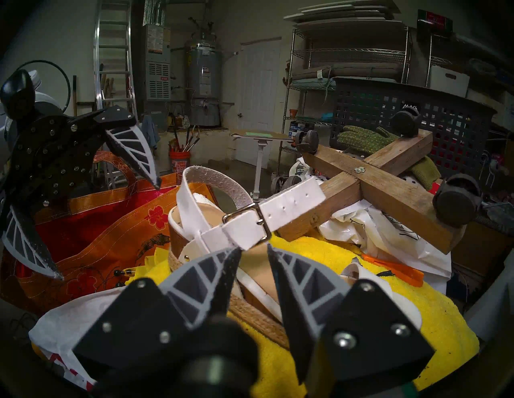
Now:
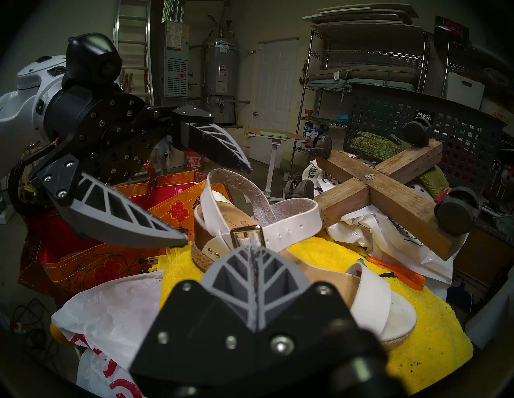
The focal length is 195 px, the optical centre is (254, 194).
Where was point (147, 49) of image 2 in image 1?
[128, 53]
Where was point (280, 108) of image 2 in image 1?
[265, 109]
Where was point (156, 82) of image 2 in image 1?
[138, 86]
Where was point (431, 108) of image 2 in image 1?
[418, 99]
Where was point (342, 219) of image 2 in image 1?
[333, 216]
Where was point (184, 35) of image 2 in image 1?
[165, 38]
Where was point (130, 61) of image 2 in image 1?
[111, 65]
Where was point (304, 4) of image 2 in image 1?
[286, 4]
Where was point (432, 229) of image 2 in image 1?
[431, 221]
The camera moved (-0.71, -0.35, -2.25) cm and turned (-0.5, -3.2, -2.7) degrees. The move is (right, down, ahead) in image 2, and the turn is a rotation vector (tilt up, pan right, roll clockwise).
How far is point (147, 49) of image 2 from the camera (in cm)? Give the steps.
Same point in image 1: (128, 53)
Lens distortion: too large to triangulate
Estimated depth ~ 195.2 cm
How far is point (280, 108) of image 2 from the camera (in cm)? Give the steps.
Same point in image 1: (265, 109)
Lens distortion: small
Without the rotation = (265, 109) rotated by (0.5, 3.2, 2.7) degrees = (280, 107)
Disparity in y = 107 - 108 = -1 px, too small to triangulate
Estimated depth ~ 288.7 cm
